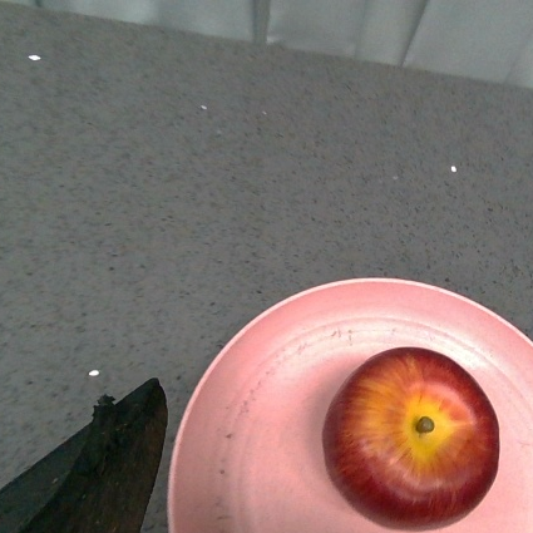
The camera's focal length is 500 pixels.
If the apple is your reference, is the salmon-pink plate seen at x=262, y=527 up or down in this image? down
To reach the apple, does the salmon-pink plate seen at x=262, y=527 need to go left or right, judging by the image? right
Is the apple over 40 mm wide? yes
